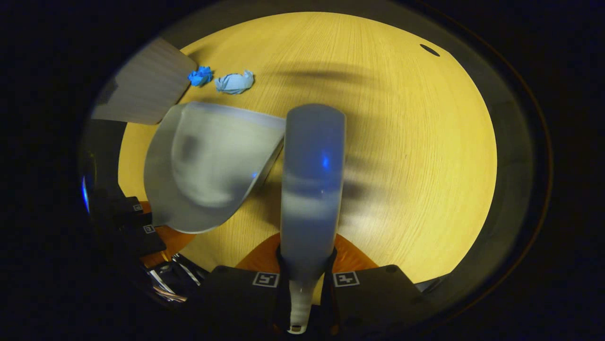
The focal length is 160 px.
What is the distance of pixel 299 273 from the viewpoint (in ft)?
0.297

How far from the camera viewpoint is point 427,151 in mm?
127

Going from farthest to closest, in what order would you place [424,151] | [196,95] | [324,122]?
1. [196,95]
2. [424,151]
3. [324,122]

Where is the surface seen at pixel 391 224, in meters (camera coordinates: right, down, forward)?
(0.096, 0.062, 0.137)

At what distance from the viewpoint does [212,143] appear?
0.561 feet

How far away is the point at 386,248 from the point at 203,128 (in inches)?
11.76

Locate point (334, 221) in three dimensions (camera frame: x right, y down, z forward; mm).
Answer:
(20, 34, 90)

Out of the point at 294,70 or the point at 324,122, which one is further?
the point at 294,70

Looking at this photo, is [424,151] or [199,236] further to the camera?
[199,236]

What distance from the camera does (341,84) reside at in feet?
0.464

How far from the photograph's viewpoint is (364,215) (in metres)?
0.142

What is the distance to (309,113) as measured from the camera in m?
0.081

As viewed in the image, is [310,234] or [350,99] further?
[350,99]

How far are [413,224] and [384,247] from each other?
46 millimetres

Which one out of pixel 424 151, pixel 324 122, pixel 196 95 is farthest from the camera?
pixel 196 95

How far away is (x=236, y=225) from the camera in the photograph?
6.64 inches

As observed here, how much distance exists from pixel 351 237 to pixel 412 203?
8.0 cm

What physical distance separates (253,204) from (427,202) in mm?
204

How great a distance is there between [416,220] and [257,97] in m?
0.254

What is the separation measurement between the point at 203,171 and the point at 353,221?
203mm

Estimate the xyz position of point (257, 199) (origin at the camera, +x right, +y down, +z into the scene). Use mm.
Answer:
(-51, 32, 162)

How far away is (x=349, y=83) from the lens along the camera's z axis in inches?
5.50

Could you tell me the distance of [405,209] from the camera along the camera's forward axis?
0.438 feet
